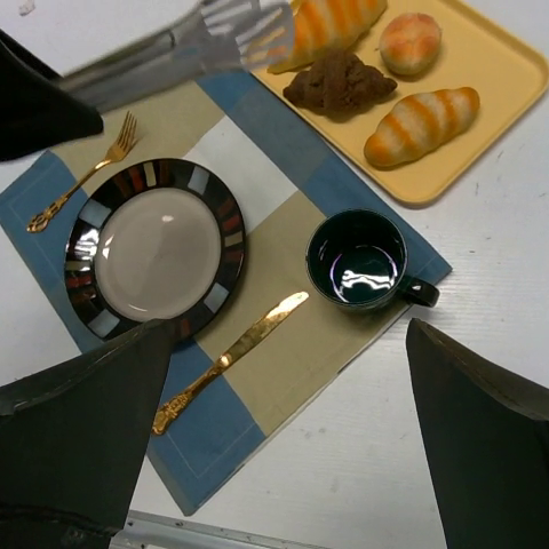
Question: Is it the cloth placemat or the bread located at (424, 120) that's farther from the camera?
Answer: cloth placemat

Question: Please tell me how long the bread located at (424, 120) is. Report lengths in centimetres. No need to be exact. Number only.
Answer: 13

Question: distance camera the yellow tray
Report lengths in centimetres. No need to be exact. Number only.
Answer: 49

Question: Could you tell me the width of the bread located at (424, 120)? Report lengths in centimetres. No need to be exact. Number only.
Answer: 6

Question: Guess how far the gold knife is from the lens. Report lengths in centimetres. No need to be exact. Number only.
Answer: 48

